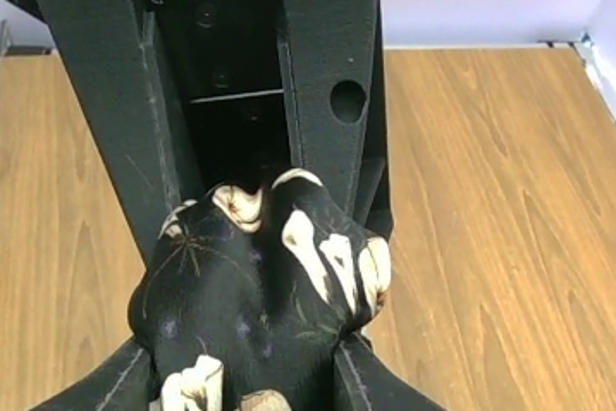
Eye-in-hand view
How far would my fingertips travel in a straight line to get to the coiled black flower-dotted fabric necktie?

about 22 mm

